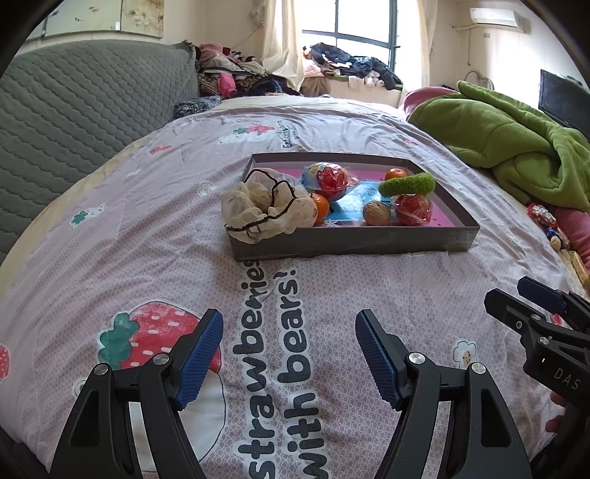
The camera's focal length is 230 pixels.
If you measured straight from the spot at x=267, y=136 to the spot at x=374, y=261 with a ruler, what would you get?
A: 313 mm B: 481 mm
B
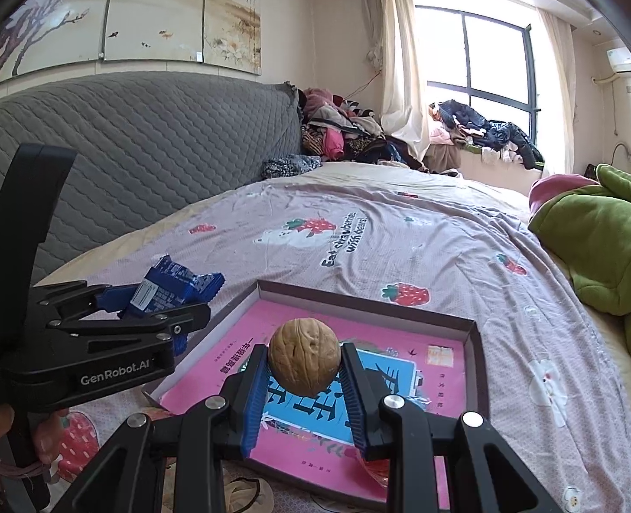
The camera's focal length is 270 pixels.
If you measured straight from the spot at x=378, y=101 to the spot at x=444, y=347 with a ruler, what would you get?
A: 2528 mm B: 4787 mm
A
